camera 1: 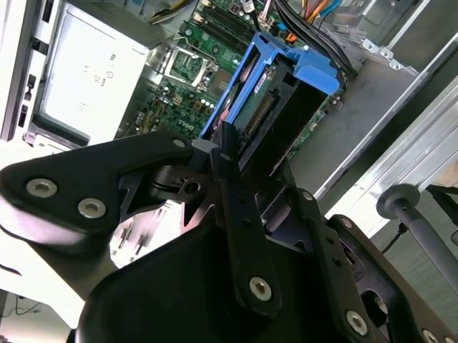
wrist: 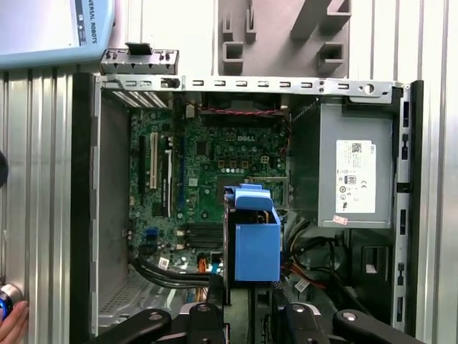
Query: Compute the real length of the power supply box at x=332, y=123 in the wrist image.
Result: Measured along its longest side, the power supply box at x=332, y=123 in the wrist image is about 12.3 cm.
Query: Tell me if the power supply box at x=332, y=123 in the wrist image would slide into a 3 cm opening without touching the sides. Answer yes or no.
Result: No.
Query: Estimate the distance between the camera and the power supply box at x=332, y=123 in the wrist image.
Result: The z-distance from the camera to the power supply box at x=332, y=123 in the wrist image is 30.2 cm.
